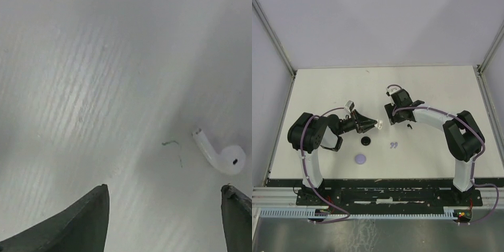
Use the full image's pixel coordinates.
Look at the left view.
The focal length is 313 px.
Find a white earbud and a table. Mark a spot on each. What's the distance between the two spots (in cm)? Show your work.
White earbud: pixel (221, 154), depth ≈ 17.4 cm
Table: pixel (74, 59), depth ≈ 16.5 cm
Gap across the image ≈ 9.4 cm
Depth gap = 17.4 − 16.5 = 0.9 cm
Straight-line distance = √(gap across the image² + depth gap²) = √(9.4² + 0.9²) = 9.4 cm
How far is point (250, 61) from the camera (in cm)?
16.2
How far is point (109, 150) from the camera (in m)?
0.18
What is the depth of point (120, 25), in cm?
16.0
